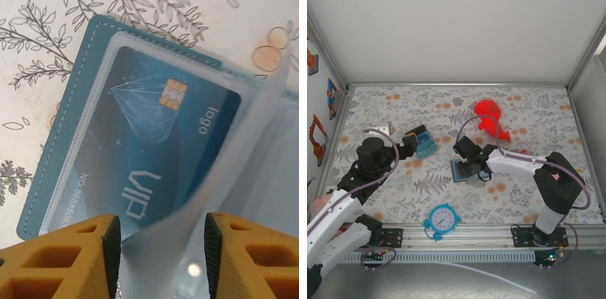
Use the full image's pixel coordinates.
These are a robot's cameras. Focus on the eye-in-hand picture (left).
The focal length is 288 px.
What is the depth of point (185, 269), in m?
0.128
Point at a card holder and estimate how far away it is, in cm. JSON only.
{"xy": [61, 140], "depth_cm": 12.5}
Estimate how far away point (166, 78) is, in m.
0.122
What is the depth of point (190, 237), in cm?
12.6
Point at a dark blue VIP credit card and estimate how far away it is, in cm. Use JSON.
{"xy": [146, 131], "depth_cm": 12.2}
